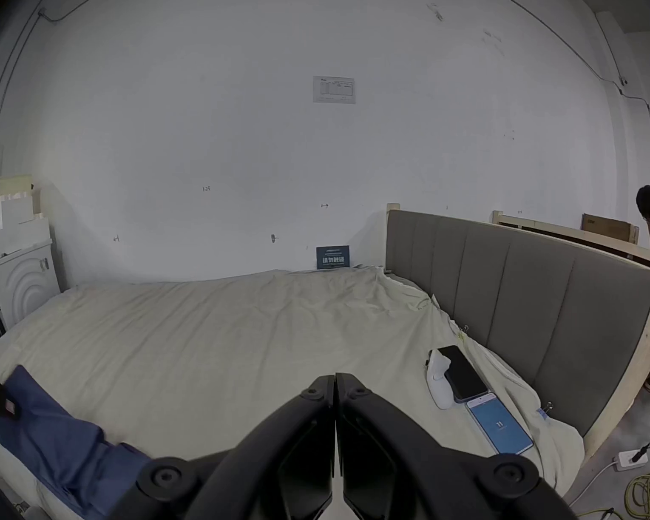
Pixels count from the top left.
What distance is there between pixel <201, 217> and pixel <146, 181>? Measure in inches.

15.9

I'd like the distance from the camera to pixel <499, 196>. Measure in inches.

52.3

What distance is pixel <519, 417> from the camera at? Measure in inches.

10.6

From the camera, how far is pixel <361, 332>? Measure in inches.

24.2

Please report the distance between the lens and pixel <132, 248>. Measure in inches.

43.9

